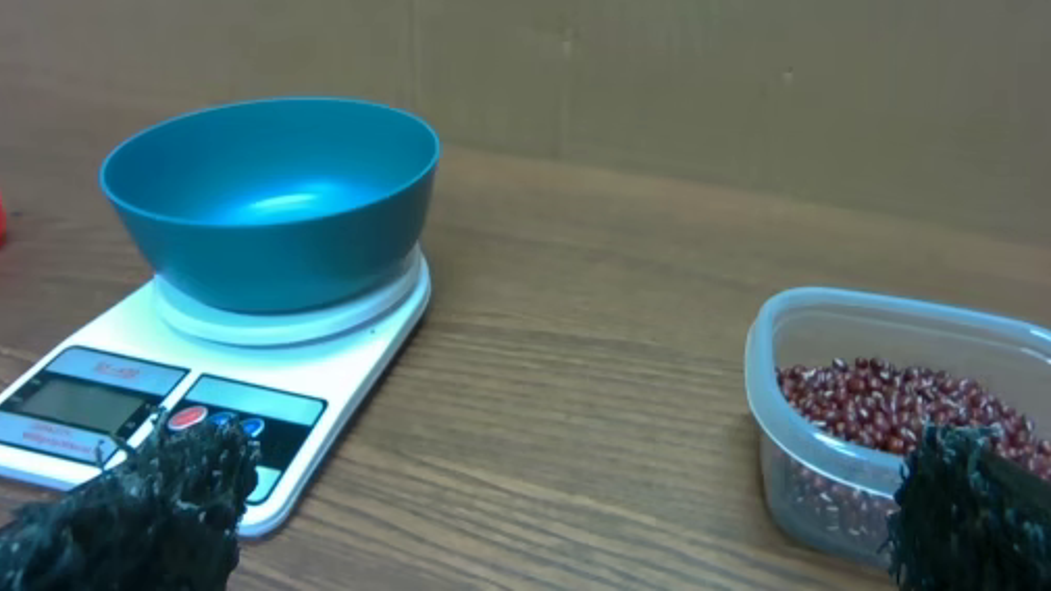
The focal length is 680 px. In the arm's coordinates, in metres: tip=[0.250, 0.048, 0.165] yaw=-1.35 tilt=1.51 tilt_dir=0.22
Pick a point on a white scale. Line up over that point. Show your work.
White scale: pixel (277, 373)
Spot straight below the gripper: below the image
Error right in the image ≈ -0.137 m
Error up in the image ≈ 0.183 m
Image right, in the arm's axes = (cos(yaw), sin(yaw)) = (cos(-1.35), sin(-1.35)) = (0.219, -0.976)
Image up, in the arm's axes = (-sin(yaw), cos(yaw)) = (0.976, 0.219)
Move = error right · image right + error up · image up = -0.137 · (0.219, -0.976) + 0.183 · (0.976, 0.219) = (0.149, 0.174) m
Target = tip + move = (0.250, 0.048) + (0.149, 0.174) = (0.399, 0.222) m
Length of the move = √(0.149² + 0.174²) = 0.229 m
Lined up already (within 0.02 m)? 0.229 ≥ 0.02, so no
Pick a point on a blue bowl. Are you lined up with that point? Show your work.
Blue bowl: pixel (267, 192)
Spot straight below the gripper: below the image
Error right in the image ≈ -0.193 m
Error up in the image ≈ 0.316 m
Image right, in the arm's axes = (cos(yaw), sin(yaw)) = (cos(-1.35), sin(-1.35)) = (0.219, -0.976)
Image up, in the arm's axes = (-sin(yaw), cos(yaw)) = (0.976, 0.219)
Move = error right · image right + error up · image up = -0.193 · (0.219, -0.976) + 0.316 · (0.976, 0.219) = (0.266, 0.258) m
Target = tip + move = (0.250, 0.048) + (0.266, 0.258) = (0.516, 0.306) m
Length of the move = √(0.266² + 0.258²) = 0.371 m
Lined up (within 0.02 m)? 0.371 ≥ 0.02, so no
